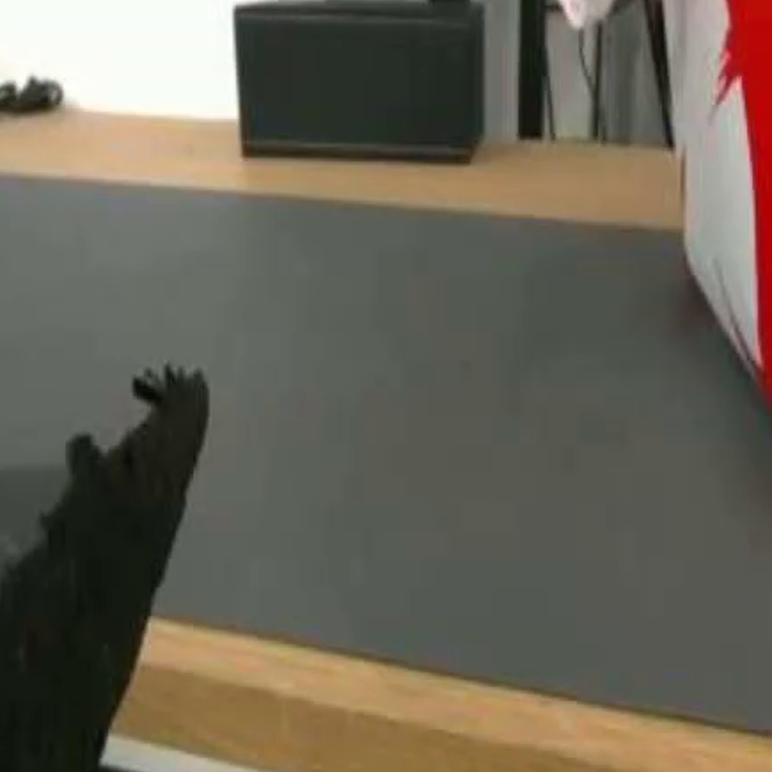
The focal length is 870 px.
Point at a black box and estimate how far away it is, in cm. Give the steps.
Position in the image: (341, 77)
Edge pixels: (238, 80), (481, 80)
Span in pixels = 481 - 238 = 243 px
Real span: about 20.5 cm
Distance from the camera = focal length * real span / span in pixels = 870 * 20.5 / 243 = 73.4 cm
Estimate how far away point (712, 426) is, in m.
0.357
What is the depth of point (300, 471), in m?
0.324
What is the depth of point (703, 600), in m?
0.264
